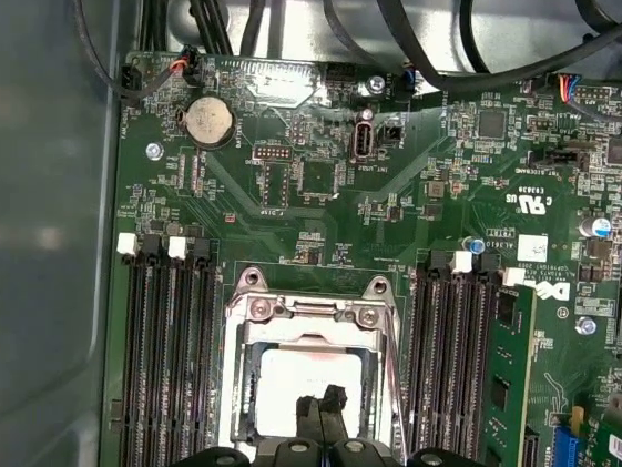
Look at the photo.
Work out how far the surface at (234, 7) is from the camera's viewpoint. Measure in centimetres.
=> 20.9cm
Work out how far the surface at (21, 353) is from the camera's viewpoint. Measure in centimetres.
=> 13.4cm
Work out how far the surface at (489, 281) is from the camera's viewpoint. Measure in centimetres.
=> 18.5cm
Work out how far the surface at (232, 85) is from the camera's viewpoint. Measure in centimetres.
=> 19.3cm
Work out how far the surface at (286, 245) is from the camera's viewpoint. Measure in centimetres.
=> 19.5cm
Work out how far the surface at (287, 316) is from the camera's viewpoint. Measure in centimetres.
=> 19.0cm
